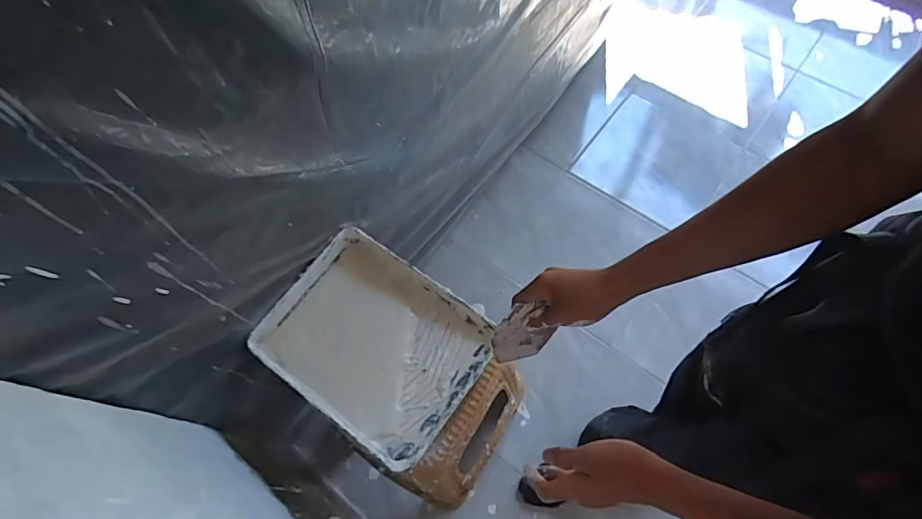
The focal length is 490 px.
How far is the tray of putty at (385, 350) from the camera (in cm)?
85.7
